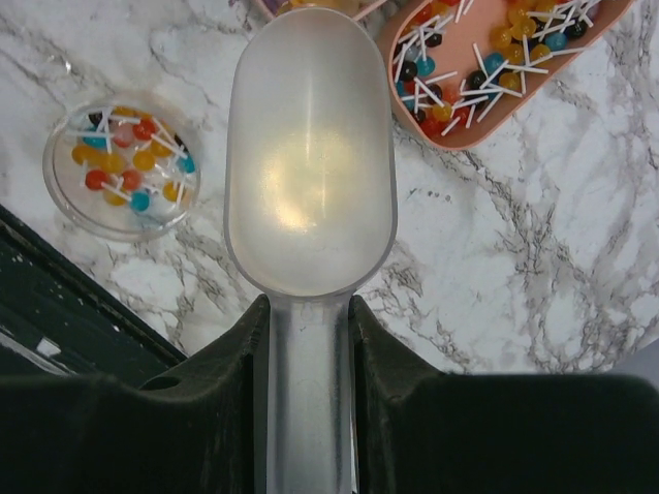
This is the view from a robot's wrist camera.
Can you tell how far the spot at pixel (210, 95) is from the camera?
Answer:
27.8 centimeters
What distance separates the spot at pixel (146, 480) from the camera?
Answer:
4.5 centimeters
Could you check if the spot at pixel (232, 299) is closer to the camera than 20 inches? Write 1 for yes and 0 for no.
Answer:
1
